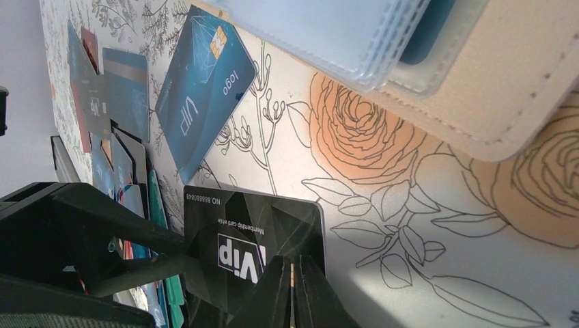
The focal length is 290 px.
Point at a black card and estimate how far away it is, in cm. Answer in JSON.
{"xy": [246, 227], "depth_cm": 11.5}
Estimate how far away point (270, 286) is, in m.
0.070
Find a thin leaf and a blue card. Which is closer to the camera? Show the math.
Thin leaf: at (360, 232), depth ≈ 8.1 cm
Blue card: at (123, 64), depth ≈ 20.0 cm
Depths: 8.1 < 20.0
Closer to the camera: thin leaf
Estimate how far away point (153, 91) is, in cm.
17.4
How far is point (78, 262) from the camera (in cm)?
16.1
